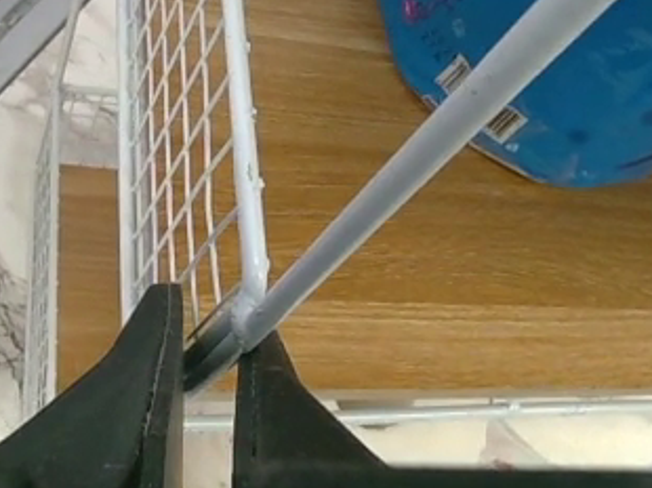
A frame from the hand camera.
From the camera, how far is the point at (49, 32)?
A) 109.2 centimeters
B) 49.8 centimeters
B
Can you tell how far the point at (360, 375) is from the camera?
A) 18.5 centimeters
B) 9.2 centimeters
A
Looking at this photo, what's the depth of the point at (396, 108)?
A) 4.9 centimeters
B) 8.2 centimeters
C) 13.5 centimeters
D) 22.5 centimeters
D
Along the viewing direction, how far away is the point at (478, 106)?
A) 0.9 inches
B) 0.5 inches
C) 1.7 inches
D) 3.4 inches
D
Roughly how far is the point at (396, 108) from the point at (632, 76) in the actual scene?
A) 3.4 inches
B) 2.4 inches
B
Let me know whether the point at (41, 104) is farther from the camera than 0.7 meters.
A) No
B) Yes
A
